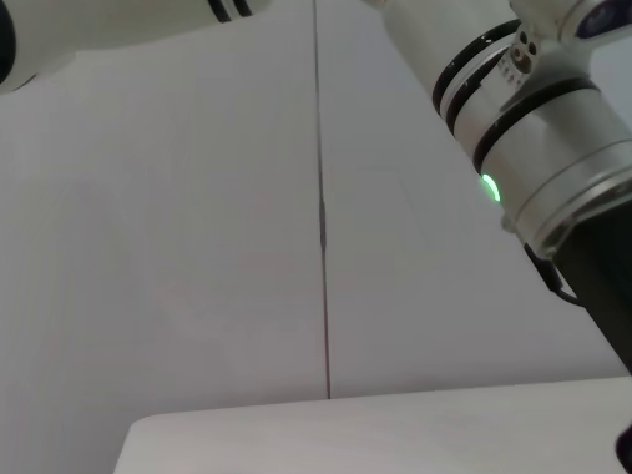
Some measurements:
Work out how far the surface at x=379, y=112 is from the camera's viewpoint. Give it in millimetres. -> 657 mm
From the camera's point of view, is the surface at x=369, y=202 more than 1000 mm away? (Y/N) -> N
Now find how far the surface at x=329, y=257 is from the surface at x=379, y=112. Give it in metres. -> 0.134 m
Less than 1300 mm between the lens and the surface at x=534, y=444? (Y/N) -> Y
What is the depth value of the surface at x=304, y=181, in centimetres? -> 65.3 cm
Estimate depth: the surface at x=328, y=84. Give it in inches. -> 25.4 in
